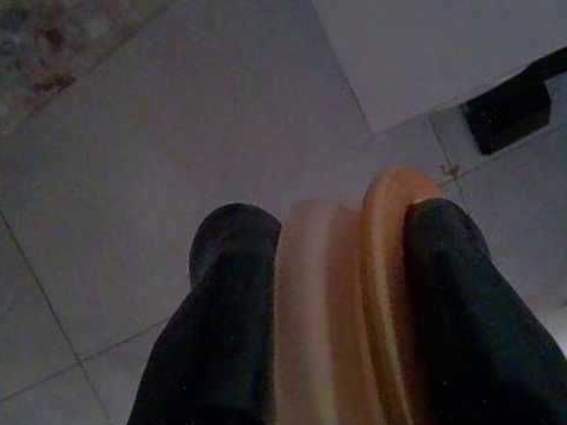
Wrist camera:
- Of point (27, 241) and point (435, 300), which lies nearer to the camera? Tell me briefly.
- Of point (27, 241) and point (435, 300), the shallower in depth is point (435, 300).
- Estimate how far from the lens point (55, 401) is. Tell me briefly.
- From the lens, point (55, 401) is about 62 cm away.
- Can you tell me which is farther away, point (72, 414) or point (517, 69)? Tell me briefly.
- Comparing point (72, 414) with point (517, 69), the object at greater depth is point (72, 414).
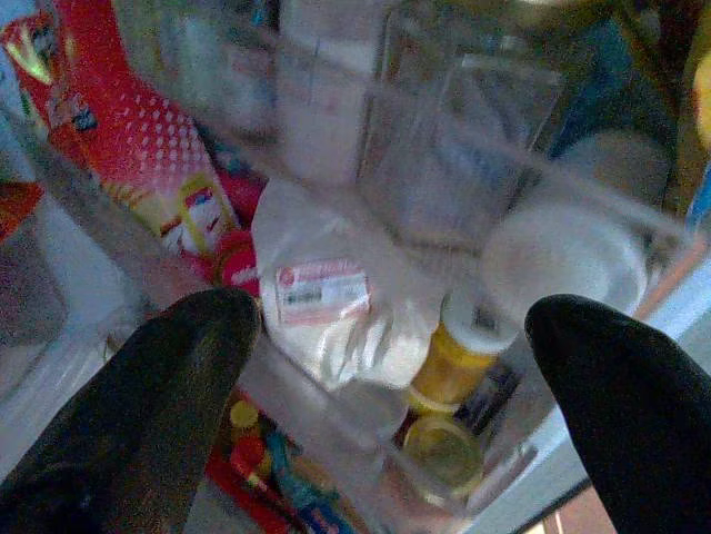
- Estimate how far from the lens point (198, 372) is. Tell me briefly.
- From the lens, point (198, 372) is about 7 cm away.
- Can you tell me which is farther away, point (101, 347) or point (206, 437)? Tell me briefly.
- Comparing point (101, 347) with point (206, 437), the object at greater depth is point (101, 347).
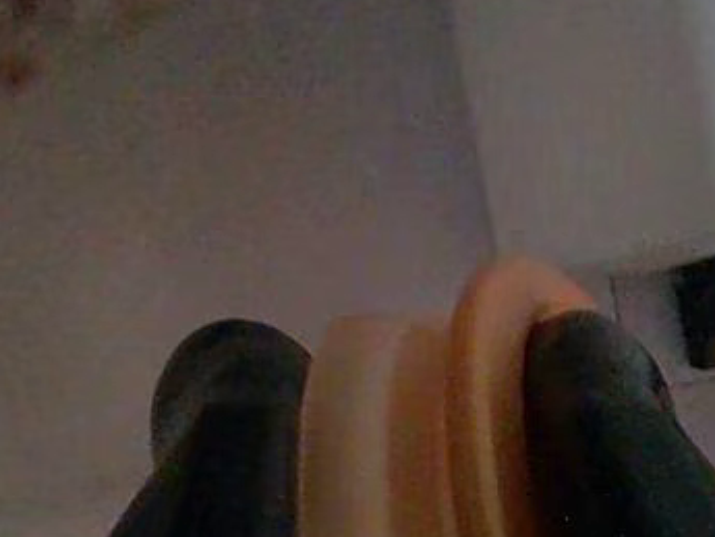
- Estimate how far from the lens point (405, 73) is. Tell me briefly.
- From the lens, point (405, 73) is about 58 cm away.
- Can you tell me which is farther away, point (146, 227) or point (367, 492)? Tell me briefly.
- Comparing point (146, 227) with point (367, 492), the object at greater depth is point (146, 227).
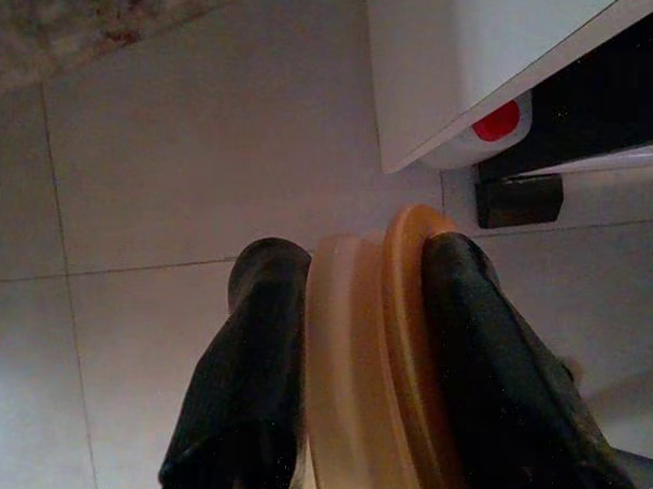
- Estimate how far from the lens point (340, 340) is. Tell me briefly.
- From the lens, point (340, 340) is about 7 cm away.
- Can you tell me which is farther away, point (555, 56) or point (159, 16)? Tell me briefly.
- Comparing point (555, 56) with point (159, 16), the object at greater depth is point (159, 16).
